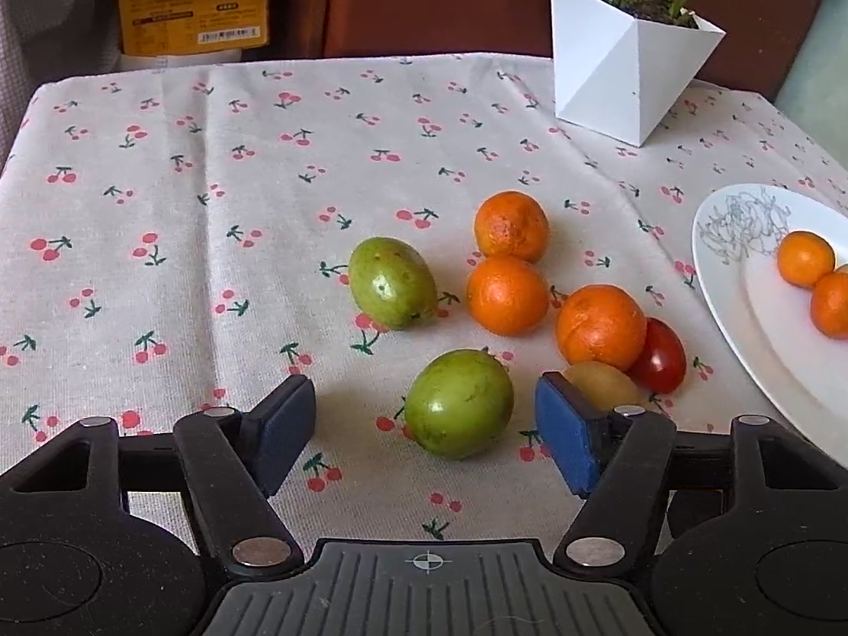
[request] How wide must the gripper open to fit around the green fruit seen at (460,405), in cm? Round it.
[reply] 3 cm
[request] Give the depth of the green fruit seen at (460,405) relative to the camera.
(A) 31 cm
(B) 15 cm
[reply] B
[request] Who is nearer to the camera, the red cherry tomato seen at (659,370) or the potted plant?
(A) the red cherry tomato
(B) the potted plant
[reply] A
